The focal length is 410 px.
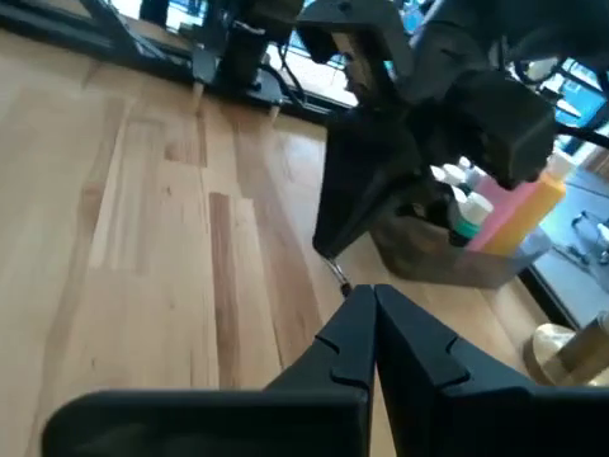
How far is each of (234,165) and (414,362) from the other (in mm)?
421

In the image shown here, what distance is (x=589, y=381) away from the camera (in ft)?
1.247

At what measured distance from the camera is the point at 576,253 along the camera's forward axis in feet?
9.292

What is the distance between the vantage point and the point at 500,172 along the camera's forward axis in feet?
0.735

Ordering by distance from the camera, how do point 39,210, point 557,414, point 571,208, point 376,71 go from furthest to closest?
point 571,208
point 39,210
point 376,71
point 557,414

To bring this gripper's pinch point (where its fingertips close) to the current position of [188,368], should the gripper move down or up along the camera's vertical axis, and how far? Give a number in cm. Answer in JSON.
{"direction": "down", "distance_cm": 7.2}

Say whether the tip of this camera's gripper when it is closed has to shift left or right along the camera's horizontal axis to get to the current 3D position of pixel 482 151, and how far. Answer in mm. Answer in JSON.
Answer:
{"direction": "right", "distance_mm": 83}

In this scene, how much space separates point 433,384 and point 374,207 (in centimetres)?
18.9

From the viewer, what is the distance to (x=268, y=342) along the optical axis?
1.014ft

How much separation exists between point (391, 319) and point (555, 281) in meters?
2.777

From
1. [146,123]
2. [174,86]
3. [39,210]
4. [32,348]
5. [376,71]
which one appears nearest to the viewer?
[376,71]

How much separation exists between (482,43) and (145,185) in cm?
30.0

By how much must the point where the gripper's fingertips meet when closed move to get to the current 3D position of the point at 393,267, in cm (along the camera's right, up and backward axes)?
(7.5, -2.2, -32.1)

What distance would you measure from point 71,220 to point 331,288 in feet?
0.712

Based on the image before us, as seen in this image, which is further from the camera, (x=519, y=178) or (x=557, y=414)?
(x=519, y=178)

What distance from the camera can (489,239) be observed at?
0.444m

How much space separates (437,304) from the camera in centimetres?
42.1

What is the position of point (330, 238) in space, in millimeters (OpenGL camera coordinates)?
(15, -5, -234)

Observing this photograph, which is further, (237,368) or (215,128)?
(215,128)

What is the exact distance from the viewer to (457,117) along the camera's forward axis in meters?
0.229

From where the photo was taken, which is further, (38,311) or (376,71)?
(38,311)

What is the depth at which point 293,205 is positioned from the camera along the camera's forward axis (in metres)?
0.455

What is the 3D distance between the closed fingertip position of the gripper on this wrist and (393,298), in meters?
0.015

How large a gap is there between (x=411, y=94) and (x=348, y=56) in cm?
4.6

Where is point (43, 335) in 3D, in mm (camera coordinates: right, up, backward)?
(-153, -63, -255)

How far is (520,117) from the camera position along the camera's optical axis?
0.205 metres

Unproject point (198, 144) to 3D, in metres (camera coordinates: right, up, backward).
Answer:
(-0.117, 0.094, -0.471)
